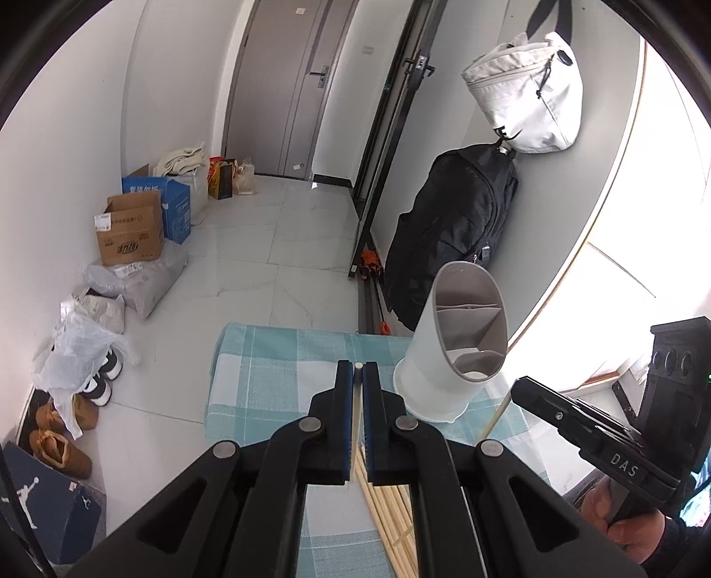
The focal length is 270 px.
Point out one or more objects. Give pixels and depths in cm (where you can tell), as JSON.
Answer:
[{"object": "white bag", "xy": [529, 98], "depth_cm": 28.9}, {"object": "white utensil holder", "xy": [449, 351]}, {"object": "pale wooden chopstick", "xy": [355, 423]}, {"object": "black backpack", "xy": [449, 231], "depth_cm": 50.7}, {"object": "grey door", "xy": [284, 89], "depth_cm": 170.8}, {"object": "blue checked cloth", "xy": [266, 356], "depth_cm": 33.9}]

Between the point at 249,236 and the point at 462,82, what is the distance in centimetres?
122.8

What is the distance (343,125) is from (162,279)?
6.356 feet

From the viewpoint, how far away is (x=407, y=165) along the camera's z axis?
1.126 metres

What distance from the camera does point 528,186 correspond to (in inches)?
17.69

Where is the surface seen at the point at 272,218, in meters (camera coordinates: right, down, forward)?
(-0.497, -0.514, 1.556)

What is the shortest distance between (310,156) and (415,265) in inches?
80.34

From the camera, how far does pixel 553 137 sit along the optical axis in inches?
12.77

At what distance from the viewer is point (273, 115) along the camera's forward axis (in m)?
1.856

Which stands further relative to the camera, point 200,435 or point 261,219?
point 261,219

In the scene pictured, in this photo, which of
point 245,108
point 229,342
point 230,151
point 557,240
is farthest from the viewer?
point 230,151

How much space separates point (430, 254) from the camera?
0.554 meters

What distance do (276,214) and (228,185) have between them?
447 mm

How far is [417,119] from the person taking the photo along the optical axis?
1030mm

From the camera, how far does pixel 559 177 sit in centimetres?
36.9

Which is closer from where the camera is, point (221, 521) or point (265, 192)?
point (221, 521)

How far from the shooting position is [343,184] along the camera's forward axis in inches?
92.40

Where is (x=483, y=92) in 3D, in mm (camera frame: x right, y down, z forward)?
(220, -361, 325)
